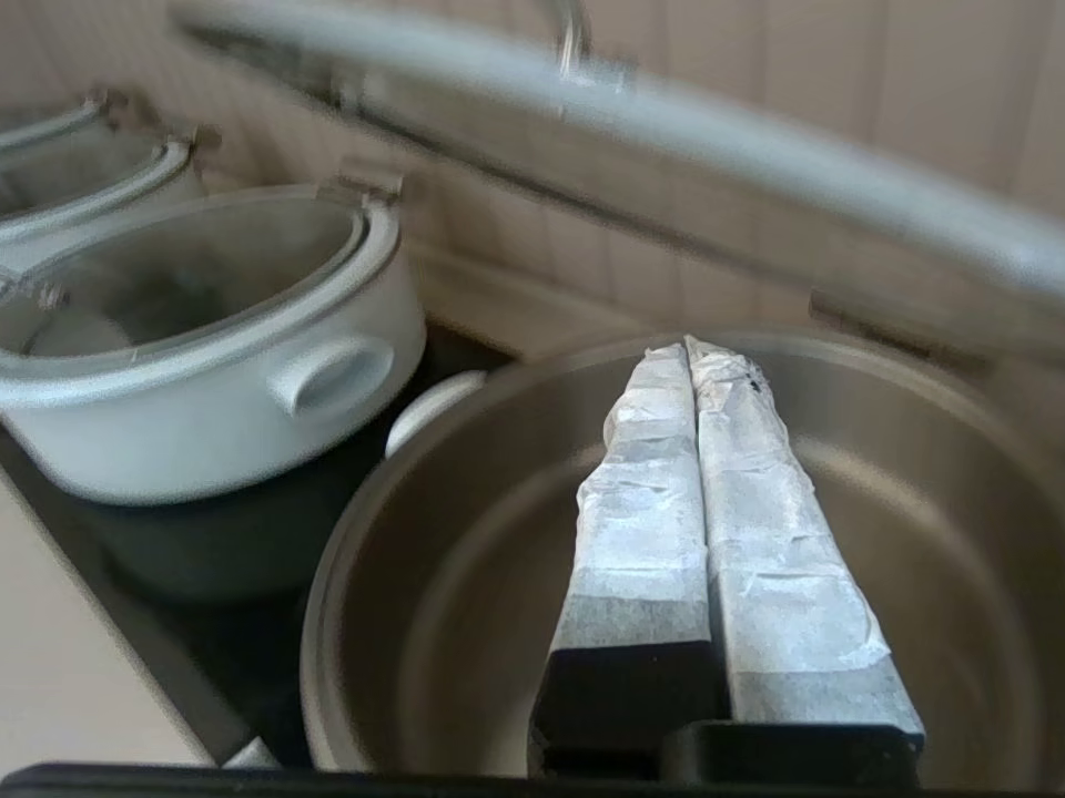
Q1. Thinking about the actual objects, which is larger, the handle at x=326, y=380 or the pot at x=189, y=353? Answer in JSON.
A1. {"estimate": "pot"}

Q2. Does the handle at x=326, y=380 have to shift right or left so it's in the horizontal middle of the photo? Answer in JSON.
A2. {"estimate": "right"}

